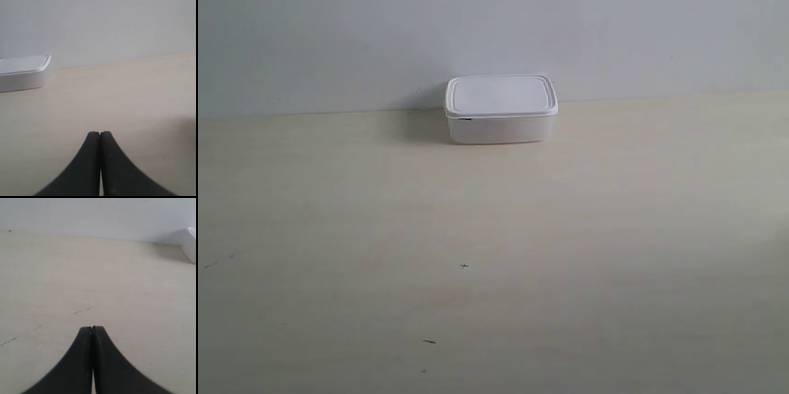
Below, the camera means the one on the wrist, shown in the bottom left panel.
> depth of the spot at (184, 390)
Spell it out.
two hundred eighty-six millimetres
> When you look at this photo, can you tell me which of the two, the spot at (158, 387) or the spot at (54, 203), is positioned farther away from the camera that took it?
the spot at (54, 203)
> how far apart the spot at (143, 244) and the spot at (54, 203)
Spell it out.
two hundred ninety-seven millimetres
